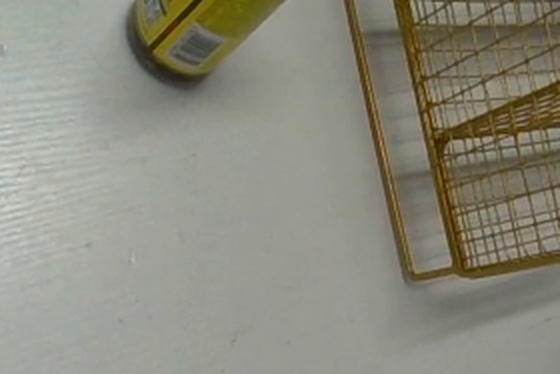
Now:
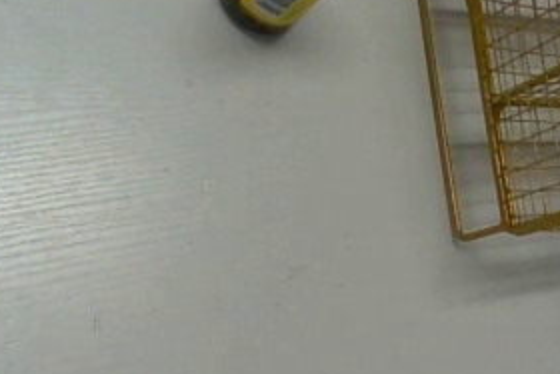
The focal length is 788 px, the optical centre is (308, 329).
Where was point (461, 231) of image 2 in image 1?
[411, 270]
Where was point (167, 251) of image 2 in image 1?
[95, 332]
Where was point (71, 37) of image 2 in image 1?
out of view
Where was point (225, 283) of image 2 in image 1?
[162, 358]
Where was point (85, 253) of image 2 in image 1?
[5, 347]
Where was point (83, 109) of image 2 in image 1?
out of view
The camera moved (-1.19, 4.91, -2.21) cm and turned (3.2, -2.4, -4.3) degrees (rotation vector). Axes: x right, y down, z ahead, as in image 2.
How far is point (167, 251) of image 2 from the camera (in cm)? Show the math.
Match in image 1: (95, 332)
Lens distortion: small
Corrected for the turn = (95, 332) rotated by (-3.2, 2.4, 4.3) degrees = (129, 361)
Disparity in y = 361 - 251 = 110 px
Pixels from centre = 361 - 329 = 32 px
Depth = (focal length · move down - pixels from centre · move ahead) / disparity = (788 · 4.91 - 32 · (-2.21)) / 110 = (3869.08 - (-70.72)) / 110 = 3939.8 / 110 = 35.8 cm
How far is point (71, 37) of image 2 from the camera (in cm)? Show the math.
Match in image 1: out of view, so can't triangulate
Depth by eye ≈ 34.2 cm
